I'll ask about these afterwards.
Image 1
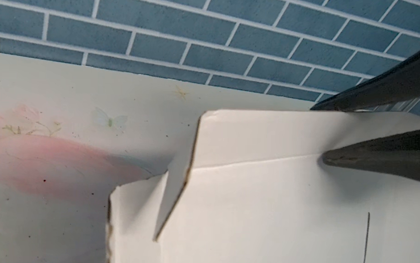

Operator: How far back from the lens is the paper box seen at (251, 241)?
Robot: 0.160 metres
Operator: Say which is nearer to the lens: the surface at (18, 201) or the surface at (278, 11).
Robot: the surface at (18, 201)
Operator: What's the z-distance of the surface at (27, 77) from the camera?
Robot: 0.336 metres
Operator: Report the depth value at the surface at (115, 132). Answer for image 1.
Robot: 0.338 metres
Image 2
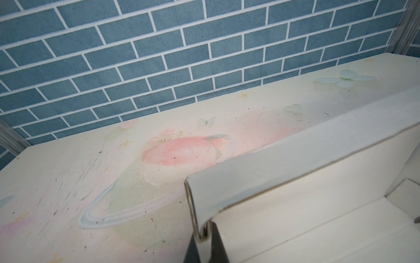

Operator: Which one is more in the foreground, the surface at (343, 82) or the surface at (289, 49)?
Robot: the surface at (343, 82)
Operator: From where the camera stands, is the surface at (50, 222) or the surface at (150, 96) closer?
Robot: the surface at (50, 222)
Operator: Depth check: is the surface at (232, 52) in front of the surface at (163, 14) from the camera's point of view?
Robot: no
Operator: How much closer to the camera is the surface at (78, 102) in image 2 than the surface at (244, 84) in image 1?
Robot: 0.189 metres
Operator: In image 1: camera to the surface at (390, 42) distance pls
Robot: 0.706 metres
